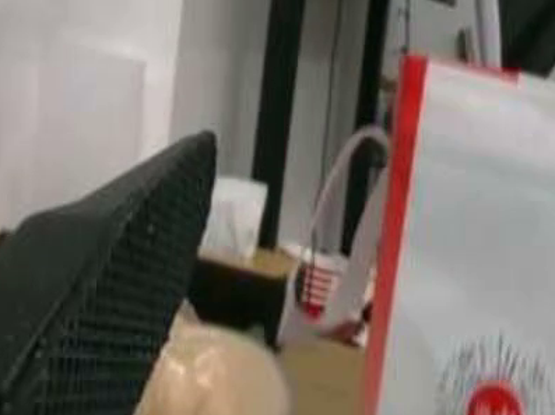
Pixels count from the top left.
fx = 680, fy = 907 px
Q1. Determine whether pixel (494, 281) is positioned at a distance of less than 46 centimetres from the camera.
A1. Yes.

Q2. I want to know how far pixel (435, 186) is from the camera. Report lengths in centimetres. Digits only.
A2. 24.1

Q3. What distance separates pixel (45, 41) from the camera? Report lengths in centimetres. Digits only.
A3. 97.5

